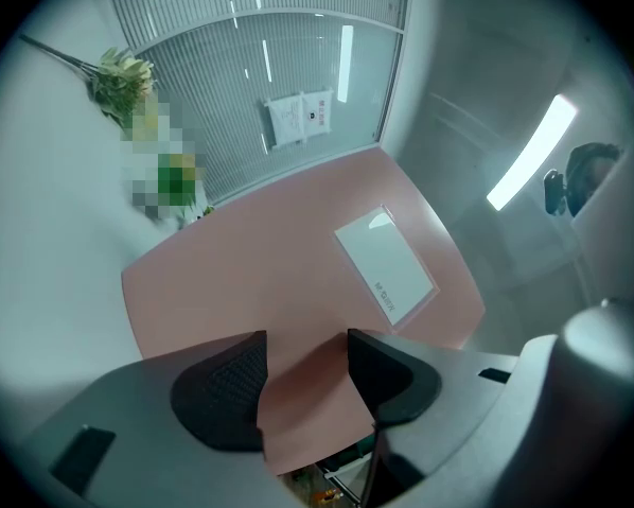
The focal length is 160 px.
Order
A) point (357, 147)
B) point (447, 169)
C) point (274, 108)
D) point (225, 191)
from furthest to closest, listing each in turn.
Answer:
point (447, 169), point (357, 147), point (225, 191), point (274, 108)

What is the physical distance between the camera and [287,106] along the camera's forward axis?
2.586ft

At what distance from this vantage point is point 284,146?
1044 millimetres

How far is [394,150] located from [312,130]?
1.288 m

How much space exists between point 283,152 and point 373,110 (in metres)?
0.920

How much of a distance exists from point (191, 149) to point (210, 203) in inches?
17.96

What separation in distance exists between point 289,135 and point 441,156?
1912 mm

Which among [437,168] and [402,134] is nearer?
[402,134]

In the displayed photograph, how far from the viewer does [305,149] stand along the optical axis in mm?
1155

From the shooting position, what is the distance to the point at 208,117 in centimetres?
60.6

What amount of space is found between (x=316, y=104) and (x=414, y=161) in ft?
5.858

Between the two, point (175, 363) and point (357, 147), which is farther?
point (357, 147)

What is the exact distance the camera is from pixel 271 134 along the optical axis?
912mm

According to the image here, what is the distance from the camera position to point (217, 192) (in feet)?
3.413

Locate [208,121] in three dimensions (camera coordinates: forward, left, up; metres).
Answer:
(0.626, 0.600, 0.749)

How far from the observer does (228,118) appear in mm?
679

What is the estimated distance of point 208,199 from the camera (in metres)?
1.038

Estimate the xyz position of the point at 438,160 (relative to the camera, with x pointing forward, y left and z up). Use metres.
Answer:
(1.630, -1.589, 1.204)

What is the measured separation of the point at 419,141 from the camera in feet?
5.468

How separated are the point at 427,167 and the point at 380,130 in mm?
998

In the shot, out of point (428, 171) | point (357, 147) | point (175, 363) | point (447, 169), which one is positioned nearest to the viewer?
point (175, 363)

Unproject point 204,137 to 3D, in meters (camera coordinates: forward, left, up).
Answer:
(0.683, 0.653, 0.688)

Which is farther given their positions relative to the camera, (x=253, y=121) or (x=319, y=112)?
(x=319, y=112)
